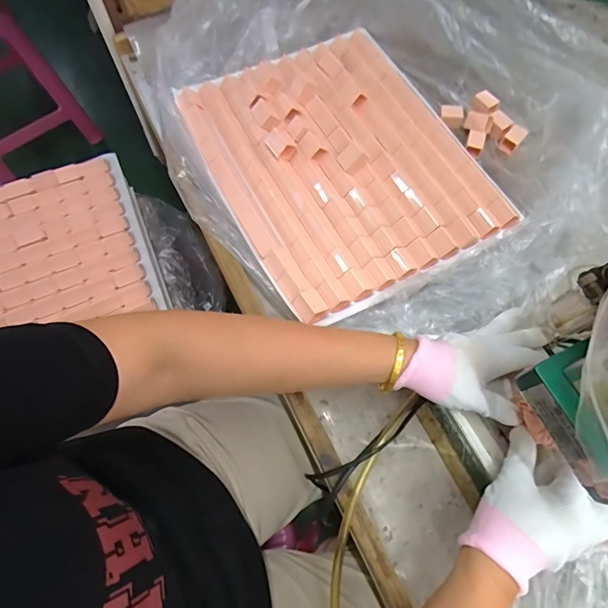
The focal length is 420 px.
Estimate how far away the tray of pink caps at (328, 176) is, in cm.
52.4
